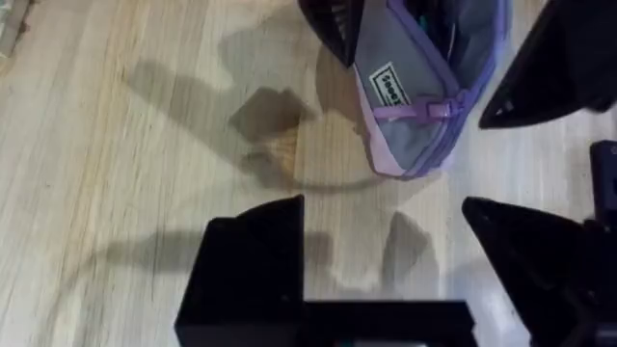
Question: Report the longest visible dimension of the small label at pixel (x=384, y=78).
Answer: Approximately 31 mm

